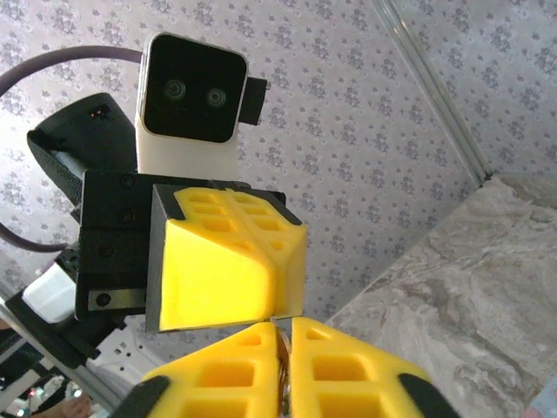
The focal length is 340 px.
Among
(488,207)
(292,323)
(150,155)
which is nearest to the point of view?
(292,323)

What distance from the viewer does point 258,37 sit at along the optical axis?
0.707 metres

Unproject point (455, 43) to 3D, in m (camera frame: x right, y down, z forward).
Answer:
(0.355, -0.334, 0.681)

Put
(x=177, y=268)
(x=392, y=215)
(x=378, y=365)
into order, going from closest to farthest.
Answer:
(x=378, y=365), (x=177, y=268), (x=392, y=215)

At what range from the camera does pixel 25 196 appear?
2.111 ft

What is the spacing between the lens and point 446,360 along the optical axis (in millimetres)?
499

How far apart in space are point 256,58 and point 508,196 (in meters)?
0.607

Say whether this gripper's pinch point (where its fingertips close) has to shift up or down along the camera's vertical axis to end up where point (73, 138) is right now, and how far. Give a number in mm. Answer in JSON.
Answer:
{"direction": "up", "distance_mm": 79}

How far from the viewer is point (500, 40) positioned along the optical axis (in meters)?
0.600

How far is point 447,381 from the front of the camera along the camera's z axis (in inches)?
18.51

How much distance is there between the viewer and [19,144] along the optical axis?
63.1 cm

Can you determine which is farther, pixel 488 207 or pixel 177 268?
pixel 488 207

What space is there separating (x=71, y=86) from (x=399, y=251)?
2.608 ft

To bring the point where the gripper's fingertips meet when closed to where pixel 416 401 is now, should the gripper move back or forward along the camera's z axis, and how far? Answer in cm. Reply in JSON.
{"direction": "back", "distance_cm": 3.8}

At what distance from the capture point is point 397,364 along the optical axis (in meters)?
0.067

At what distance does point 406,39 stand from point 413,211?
0.397m

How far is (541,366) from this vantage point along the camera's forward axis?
0.413m

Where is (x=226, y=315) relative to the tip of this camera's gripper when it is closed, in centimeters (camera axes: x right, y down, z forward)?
(-1.6, -0.5, 0.4)

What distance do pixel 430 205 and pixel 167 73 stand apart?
2.649ft

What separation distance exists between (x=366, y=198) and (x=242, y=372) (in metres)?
0.764

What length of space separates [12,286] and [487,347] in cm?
83.9

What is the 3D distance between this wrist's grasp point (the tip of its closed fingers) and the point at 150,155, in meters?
0.109

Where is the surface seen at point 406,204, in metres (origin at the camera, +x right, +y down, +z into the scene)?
(0.309, -0.010, 0.828)

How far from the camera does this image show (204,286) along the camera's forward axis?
10.3 cm

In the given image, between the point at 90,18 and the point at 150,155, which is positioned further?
the point at 90,18

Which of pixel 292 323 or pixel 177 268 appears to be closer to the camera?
pixel 292 323

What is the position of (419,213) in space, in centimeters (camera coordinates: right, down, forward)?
(34.5, 1.3, 83.8)
